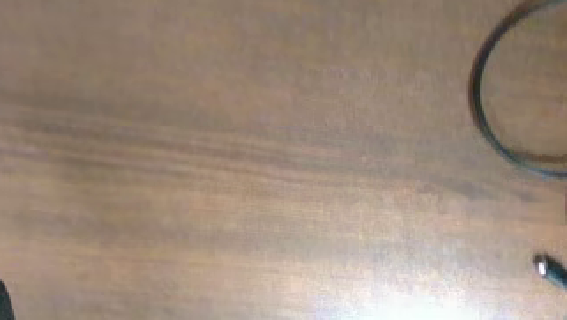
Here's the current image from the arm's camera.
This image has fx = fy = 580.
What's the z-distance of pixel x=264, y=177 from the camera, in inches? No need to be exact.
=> About 18 inches.
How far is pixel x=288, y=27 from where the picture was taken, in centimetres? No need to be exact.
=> About 46 centimetres.
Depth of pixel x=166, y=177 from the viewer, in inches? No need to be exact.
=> About 18 inches.
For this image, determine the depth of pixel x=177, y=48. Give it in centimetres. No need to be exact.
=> About 45 centimetres.
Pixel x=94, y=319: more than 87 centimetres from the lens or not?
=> No.
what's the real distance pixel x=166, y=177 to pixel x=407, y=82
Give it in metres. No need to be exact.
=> About 0.21 metres.
